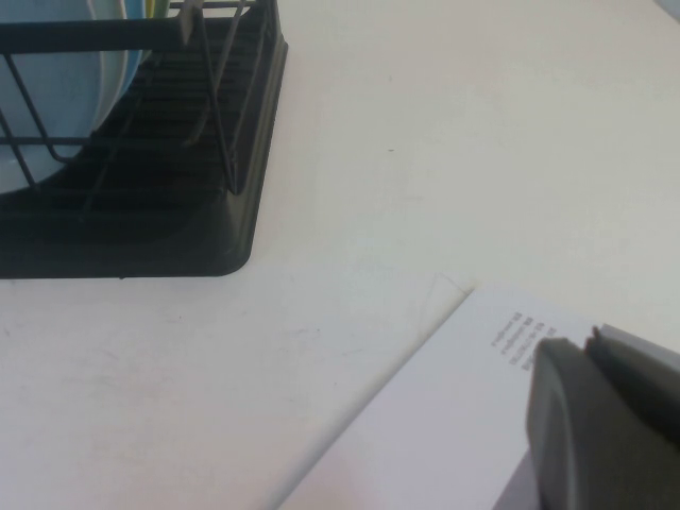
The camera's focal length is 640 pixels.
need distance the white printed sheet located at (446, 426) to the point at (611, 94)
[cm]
About 31 centimetres apart.
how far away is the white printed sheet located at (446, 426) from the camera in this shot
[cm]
25 centimetres, roughly.
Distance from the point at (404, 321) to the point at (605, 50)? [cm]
33 centimetres
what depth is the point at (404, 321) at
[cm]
About 30 centimetres.
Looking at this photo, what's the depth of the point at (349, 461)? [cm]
24 centimetres, roughly.
